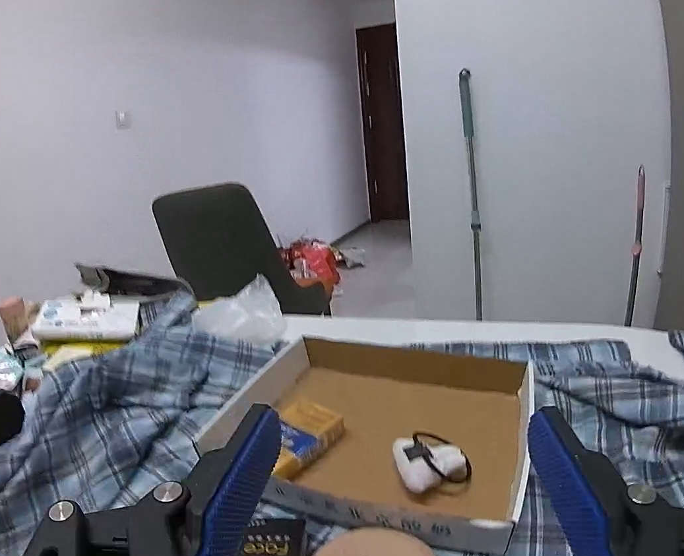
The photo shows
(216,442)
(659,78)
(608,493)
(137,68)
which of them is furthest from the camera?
(137,68)

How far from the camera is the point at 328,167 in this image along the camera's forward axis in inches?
141.48

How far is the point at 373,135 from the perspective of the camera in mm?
4138

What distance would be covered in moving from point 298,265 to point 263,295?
1.909 metres

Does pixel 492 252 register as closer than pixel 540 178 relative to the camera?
No

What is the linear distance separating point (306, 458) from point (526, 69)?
1347mm

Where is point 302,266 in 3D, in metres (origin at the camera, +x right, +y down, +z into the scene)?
(-0.241, -0.073, 2.456)

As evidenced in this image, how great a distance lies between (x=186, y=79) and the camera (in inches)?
78.39

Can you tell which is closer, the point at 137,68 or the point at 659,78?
the point at 659,78

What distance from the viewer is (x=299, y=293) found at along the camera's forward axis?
125.2 cm

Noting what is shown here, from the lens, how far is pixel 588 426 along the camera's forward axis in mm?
287

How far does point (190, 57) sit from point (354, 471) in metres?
2.381

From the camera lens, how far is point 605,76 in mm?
1011

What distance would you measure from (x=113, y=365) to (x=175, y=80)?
205.0 cm

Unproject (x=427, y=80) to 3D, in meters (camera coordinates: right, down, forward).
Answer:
(0.278, -0.705, 1.293)

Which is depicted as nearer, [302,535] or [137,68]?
[302,535]

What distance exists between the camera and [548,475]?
0.283 ft

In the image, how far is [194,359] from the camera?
0.413 meters

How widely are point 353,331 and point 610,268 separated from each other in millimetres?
1153

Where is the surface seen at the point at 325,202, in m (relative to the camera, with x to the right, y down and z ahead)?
(-0.155, -0.675, 3.583)

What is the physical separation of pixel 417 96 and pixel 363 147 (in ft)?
9.874

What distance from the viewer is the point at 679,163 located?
90.6 cm

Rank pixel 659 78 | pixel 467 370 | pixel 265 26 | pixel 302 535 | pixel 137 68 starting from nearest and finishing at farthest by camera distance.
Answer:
pixel 302 535, pixel 467 370, pixel 659 78, pixel 137 68, pixel 265 26
